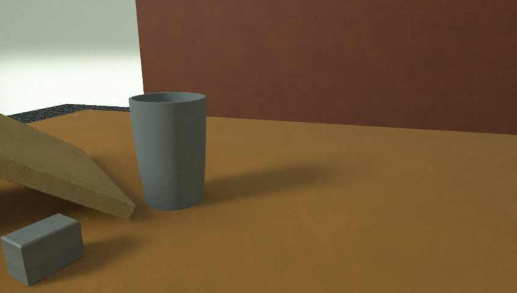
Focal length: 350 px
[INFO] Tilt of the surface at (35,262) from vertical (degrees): 0
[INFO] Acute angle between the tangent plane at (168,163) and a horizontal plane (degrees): 86
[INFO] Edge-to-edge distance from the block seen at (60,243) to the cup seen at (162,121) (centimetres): 6
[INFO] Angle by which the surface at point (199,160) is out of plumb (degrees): 4
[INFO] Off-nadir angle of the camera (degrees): 74
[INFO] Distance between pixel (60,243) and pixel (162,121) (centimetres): 9
